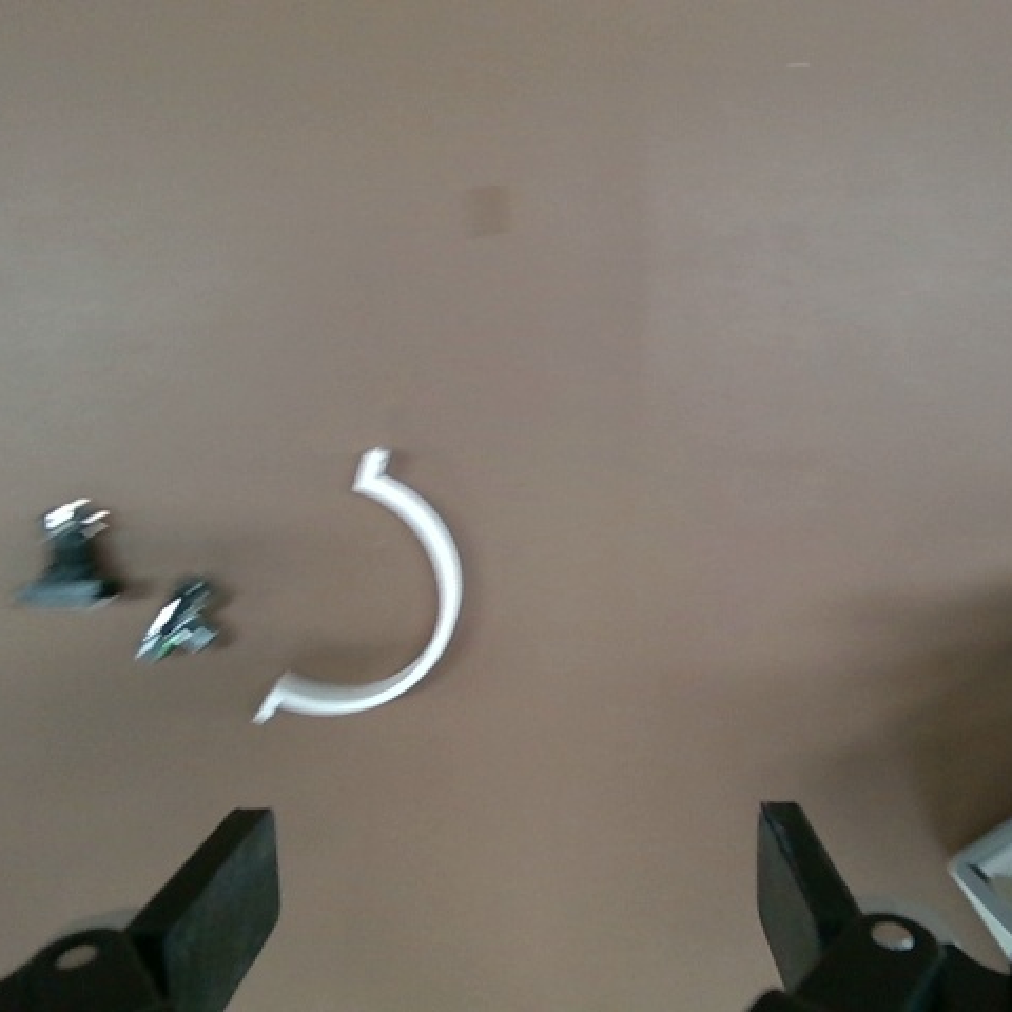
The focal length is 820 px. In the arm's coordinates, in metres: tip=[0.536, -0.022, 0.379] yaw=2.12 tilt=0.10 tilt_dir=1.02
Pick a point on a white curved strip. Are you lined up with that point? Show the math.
White curved strip: at (298, 694)
Going straight down, the gripper lands at: (533, 508)
Error right in the picture ≈ -0.162 m
Error up in the picture ≈ -0.120 m
Picture right, in the arm's axes = (cos(yaw), sin(yaw)) = (cos(2.12), sin(2.12)) = (-0.522, 0.853)
Picture up, in the arm's axes = (-sin(yaw), cos(yaw)) = (-0.853, -0.522)
Move = error right · picture right + error up · picture up = -0.162 · (-0.522, 0.853) + (-0.120) · (-0.853, -0.522) = (0.187, -0.076) m
Target = tip + move = (0.536, -0.022) + (0.187, -0.076) = (0.723, -0.098) m
Distance to move = √(0.187² + (-0.076)²) = 0.202 m
Lined up (within 0.02 m)? 0.202 ≥ 0.02, so no
